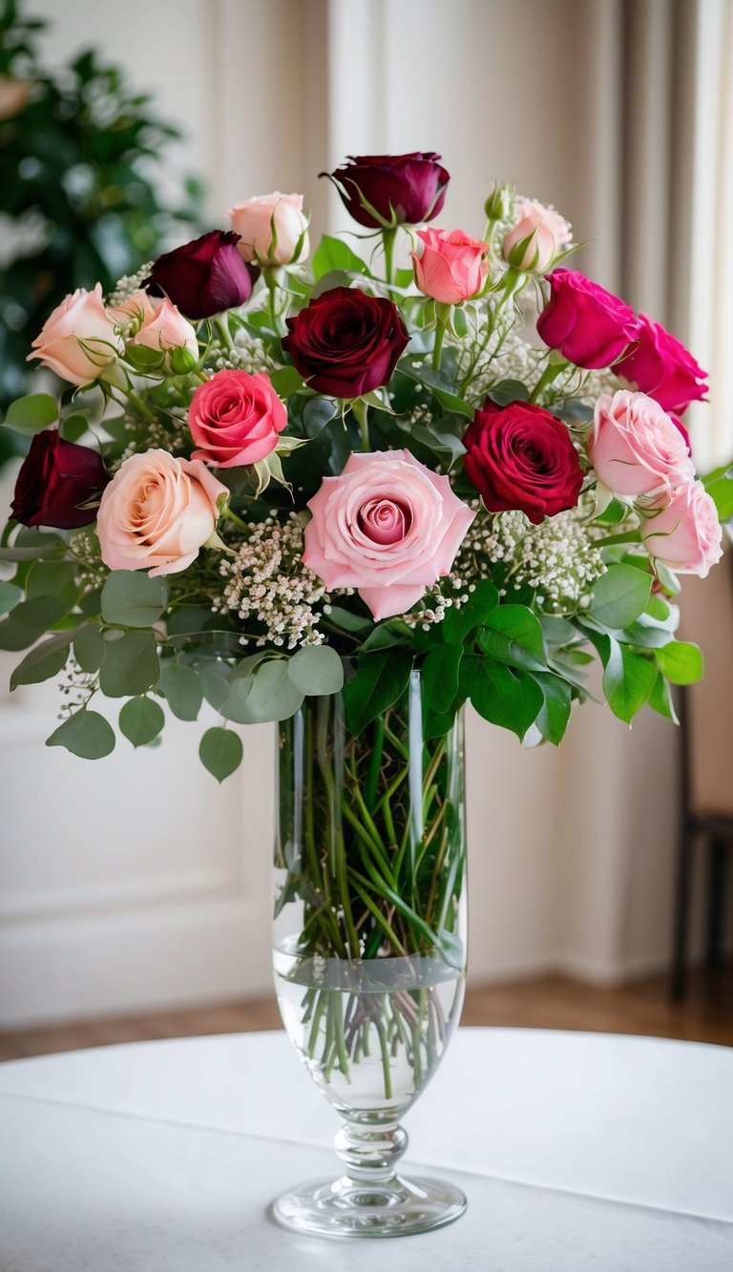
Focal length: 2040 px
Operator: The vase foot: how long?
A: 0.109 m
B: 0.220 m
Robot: A: 0.109 m
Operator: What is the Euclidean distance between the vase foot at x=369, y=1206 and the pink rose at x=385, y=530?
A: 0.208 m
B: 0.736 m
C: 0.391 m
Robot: C: 0.391 m
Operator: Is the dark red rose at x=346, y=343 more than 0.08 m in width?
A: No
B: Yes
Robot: A: No
